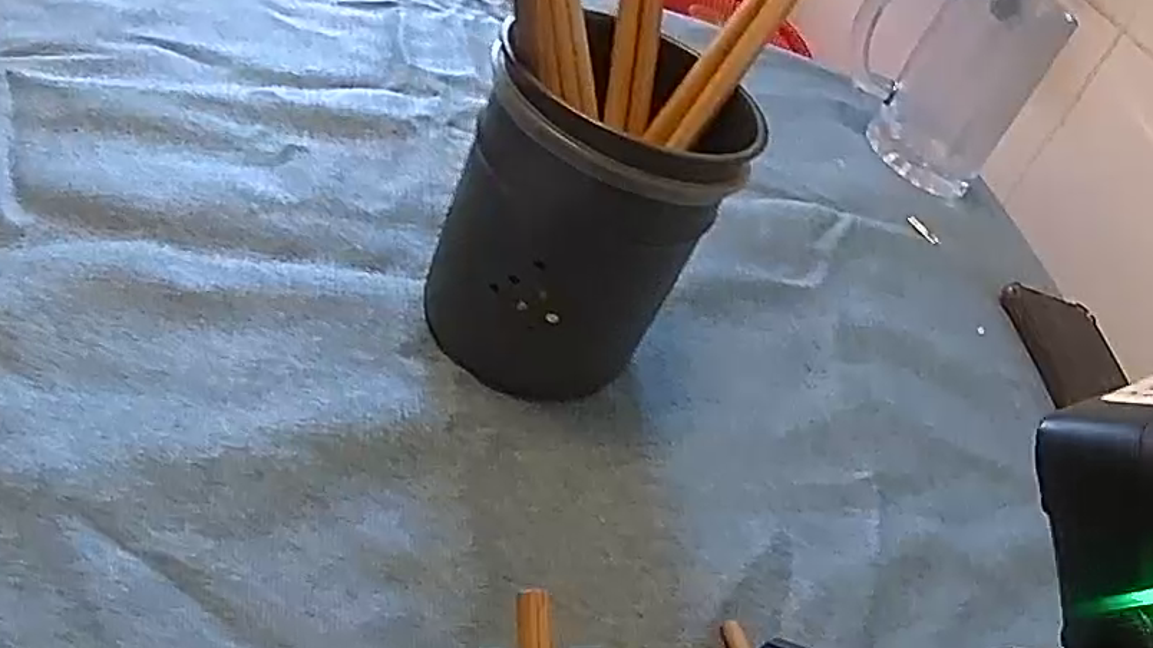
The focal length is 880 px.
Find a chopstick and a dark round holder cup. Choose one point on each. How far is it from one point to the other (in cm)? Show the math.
Chopstick: at (742, 40), depth ≈ 24.3 cm
Dark round holder cup: at (565, 241), depth ≈ 23.5 cm
Gap across the image ≈ 8.7 cm
Depth gap = 24.3 - 23.5 = 0.8 cm
Straight-line distance = sqrt(gap across the image^2 + depth gap^2) = sqrt(8.7^2 + 0.8^2) = 8.7 cm
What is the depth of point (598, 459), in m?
0.279
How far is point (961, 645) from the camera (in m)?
0.280
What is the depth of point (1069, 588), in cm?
11.4
